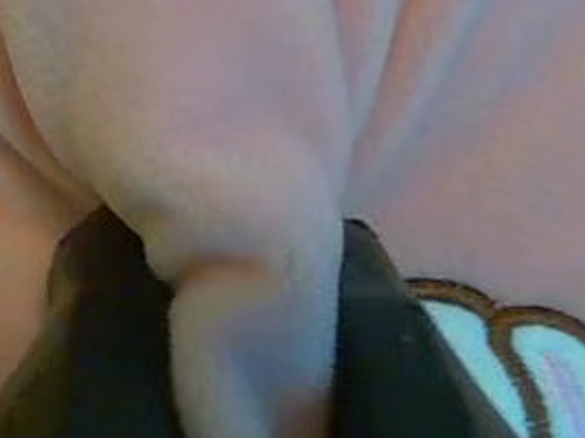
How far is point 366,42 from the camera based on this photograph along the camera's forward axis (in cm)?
8.8

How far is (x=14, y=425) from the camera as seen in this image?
0.197 ft

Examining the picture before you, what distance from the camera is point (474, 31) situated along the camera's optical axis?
0.334ft

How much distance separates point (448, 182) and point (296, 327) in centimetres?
4.4

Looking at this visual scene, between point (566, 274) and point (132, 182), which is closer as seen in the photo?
point (132, 182)

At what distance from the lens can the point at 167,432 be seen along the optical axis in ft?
0.20

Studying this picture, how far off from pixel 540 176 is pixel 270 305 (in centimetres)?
5.4

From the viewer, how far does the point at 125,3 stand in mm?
67

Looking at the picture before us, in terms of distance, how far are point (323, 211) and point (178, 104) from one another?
0.01 meters

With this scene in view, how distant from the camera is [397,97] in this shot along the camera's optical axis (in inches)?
3.83

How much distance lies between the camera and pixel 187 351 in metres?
0.07

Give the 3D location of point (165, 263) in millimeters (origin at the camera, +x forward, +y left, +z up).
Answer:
(67, 10, -3)

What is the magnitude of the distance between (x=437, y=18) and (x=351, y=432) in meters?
0.05

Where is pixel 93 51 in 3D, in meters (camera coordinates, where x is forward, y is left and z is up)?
(0.068, 0.015, 0.013)

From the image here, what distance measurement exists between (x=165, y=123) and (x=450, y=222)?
4.9 centimetres

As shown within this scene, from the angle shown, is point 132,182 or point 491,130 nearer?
point 132,182

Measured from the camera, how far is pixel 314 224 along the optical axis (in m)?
0.07

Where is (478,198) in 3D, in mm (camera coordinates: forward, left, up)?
(107, -21, 2)

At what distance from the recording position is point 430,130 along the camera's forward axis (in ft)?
0.34
